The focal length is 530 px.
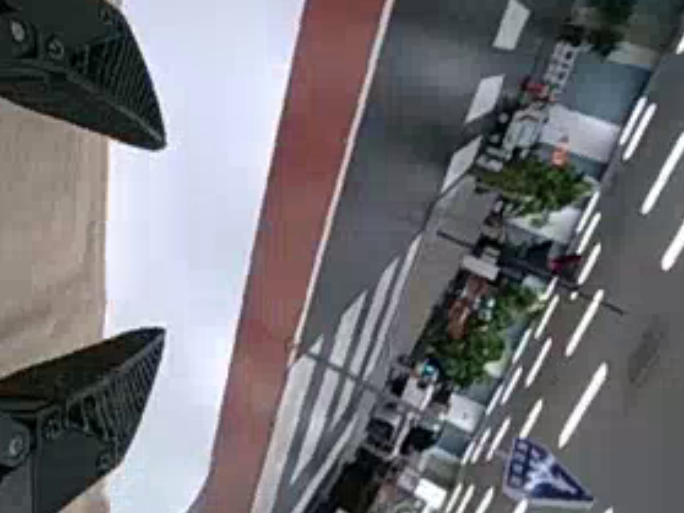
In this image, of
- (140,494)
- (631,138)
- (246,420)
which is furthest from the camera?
(631,138)

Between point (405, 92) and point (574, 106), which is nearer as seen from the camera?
point (405, 92)

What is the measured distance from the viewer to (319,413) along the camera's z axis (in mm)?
5336

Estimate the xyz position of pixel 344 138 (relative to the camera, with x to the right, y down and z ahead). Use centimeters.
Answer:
(1.6, -69.3, 310.4)

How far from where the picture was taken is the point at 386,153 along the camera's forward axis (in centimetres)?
396.3

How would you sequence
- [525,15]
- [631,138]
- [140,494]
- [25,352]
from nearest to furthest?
1. [25,352]
2. [140,494]
3. [525,15]
4. [631,138]

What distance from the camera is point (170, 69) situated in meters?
0.343

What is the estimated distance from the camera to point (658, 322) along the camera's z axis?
17.630 ft

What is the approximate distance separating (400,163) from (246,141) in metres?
4.094

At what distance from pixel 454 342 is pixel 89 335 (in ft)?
35.624

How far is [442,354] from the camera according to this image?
10.559 m

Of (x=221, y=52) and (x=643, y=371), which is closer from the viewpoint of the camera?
(x=221, y=52)

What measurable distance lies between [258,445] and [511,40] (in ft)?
19.323

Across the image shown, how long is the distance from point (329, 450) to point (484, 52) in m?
5.116

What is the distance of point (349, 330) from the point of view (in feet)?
16.823

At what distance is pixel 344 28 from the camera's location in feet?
8.358

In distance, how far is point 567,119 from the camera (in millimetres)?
13993

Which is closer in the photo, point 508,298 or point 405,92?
point 405,92

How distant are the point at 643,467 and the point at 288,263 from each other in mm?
3408

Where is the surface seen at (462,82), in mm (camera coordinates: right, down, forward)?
(1214, -1761, 5270)

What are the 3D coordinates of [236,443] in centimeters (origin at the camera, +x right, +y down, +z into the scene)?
(-72.1, 127.7, 370.1)

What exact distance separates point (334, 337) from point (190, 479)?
408.6 cm

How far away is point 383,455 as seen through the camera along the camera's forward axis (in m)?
8.606
